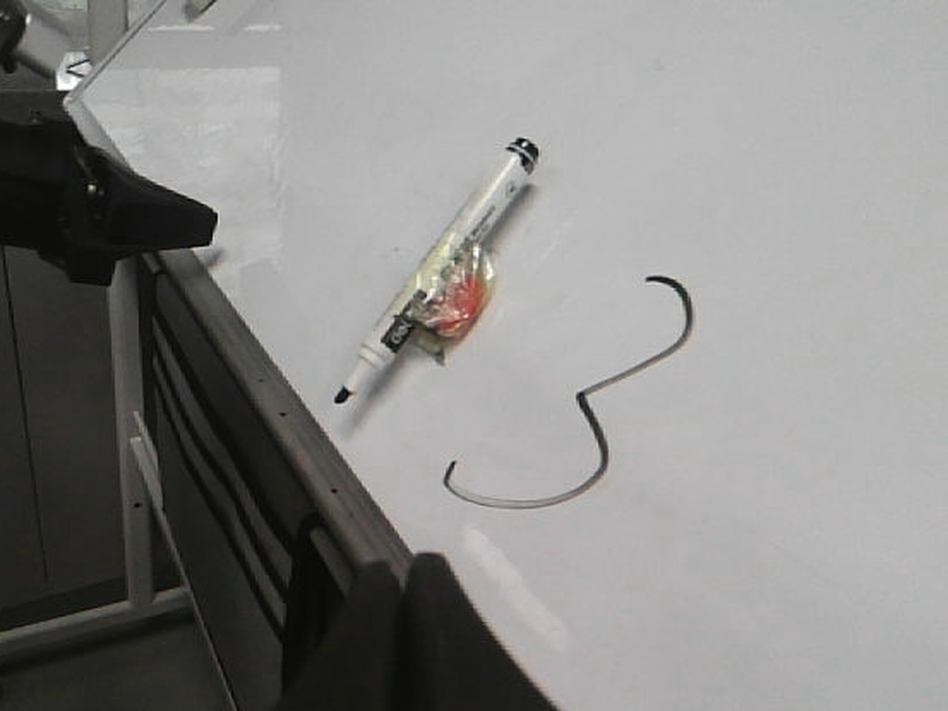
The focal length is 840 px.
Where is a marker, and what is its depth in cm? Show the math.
Pixel: (489, 201)
Edges: (337, 403), (532, 144)
Size in pixels = sqrt((532 - 337)**2 + (403 - 144)**2) = 324 px
Real size ~ 13.7 cm
Depth = focal length * real size / size in pixels = 840 * 13.7 / 324 = 35.5 cm
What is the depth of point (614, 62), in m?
0.38
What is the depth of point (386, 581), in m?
0.10
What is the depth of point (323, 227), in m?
0.46
